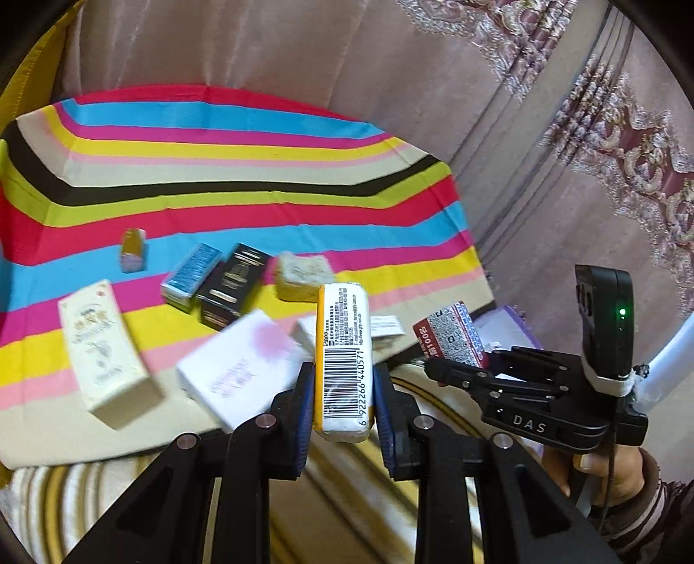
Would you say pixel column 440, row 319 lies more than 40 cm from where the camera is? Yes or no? no
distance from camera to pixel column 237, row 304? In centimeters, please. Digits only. 20.7
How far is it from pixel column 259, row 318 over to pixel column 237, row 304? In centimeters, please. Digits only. 2.1
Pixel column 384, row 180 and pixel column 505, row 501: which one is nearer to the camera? pixel column 505, row 501
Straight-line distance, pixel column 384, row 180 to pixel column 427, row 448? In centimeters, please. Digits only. 62.3
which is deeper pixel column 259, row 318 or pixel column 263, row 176 pixel column 263, row 176
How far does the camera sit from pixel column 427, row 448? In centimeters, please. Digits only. 6.7
